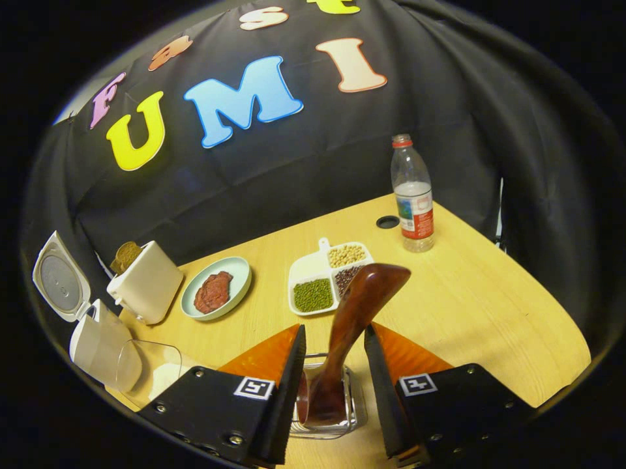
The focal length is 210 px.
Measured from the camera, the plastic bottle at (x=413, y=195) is 0.286 m away.
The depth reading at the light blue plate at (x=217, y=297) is 0.401 m.
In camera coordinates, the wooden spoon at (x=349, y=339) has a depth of 0.112 m.
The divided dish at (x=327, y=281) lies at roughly 0.358 m from the camera.
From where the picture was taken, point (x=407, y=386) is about 0.057 m away.
